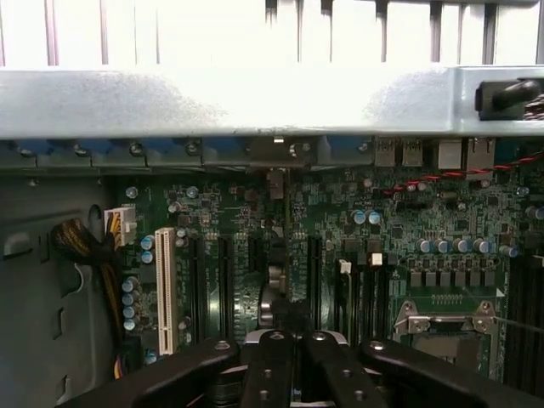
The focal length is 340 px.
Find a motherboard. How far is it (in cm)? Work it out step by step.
Pixel: (406, 263)
Edge pixels: (123, 246), (511, 264)
Size in the image = √((511 - 123)² + (264 - 246)²) = 388 px
Physical size ≈ 27.5 cm
Distance = focal length × physical size / size in the image = 340 × 27.5 / 388 = 24.1 cm
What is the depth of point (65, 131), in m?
0.079
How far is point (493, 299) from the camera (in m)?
0.238
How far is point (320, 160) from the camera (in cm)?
12.2
